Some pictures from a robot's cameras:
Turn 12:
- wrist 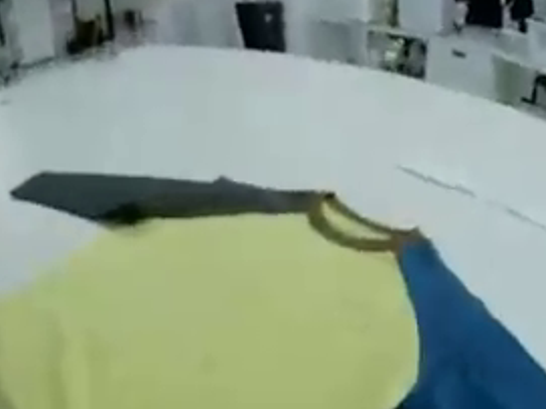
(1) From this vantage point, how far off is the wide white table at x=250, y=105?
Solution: I'd say 89.2 centimeters.
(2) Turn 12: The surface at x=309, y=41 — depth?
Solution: Roughly 295.9 centimeters.
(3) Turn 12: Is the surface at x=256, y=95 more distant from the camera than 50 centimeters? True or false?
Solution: true
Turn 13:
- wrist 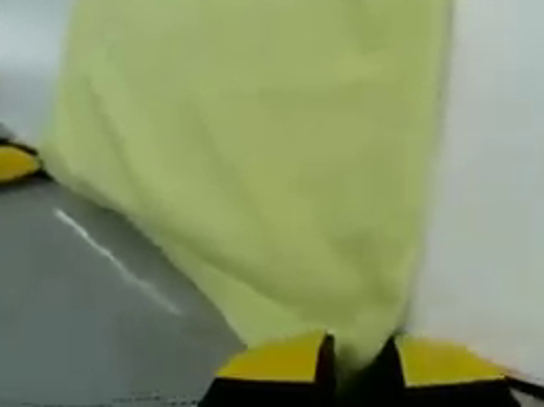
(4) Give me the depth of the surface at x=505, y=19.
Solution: The surface at x=505, y=19 sits about 9.5 centimeters away.
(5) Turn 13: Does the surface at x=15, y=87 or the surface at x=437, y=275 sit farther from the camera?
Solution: The surface at x=15, y=87 sits farther back.
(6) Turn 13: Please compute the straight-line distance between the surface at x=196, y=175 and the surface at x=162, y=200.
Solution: Straight line: 3.0 centimeters.
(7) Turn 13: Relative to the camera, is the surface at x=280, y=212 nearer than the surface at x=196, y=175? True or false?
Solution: true
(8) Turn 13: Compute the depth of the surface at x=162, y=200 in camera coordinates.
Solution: I'd say 20.7 centimeters.
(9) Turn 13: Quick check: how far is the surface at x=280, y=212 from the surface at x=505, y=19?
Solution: Around 9.3 centimeters.
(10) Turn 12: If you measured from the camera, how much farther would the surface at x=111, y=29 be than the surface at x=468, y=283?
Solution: I'd say 494.3 centimeters.
